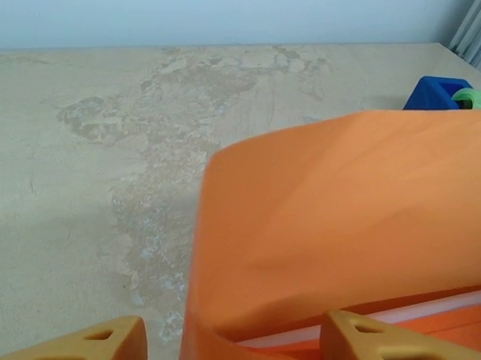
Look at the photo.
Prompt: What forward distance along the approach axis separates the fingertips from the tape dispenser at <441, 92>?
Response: ~33.6 cm.

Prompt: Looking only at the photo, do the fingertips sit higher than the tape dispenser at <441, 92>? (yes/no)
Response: No.

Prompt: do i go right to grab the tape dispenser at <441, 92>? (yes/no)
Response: Yes.

